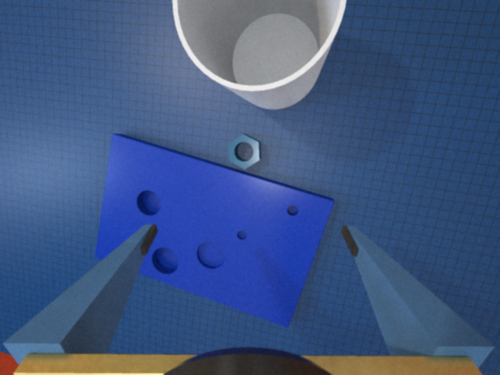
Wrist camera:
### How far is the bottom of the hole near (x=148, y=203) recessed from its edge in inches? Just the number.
0.4

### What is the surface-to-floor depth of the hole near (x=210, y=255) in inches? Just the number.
0.2

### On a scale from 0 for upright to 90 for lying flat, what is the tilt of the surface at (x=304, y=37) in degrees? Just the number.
90

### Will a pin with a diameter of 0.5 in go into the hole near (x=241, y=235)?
no

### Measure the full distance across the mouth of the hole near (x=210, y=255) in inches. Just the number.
1.1

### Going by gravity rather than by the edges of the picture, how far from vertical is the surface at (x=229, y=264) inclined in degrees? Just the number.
90

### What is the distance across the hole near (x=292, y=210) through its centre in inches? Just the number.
0.4

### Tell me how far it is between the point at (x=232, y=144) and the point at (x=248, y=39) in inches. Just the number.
3.3

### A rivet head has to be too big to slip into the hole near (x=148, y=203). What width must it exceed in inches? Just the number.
1.0

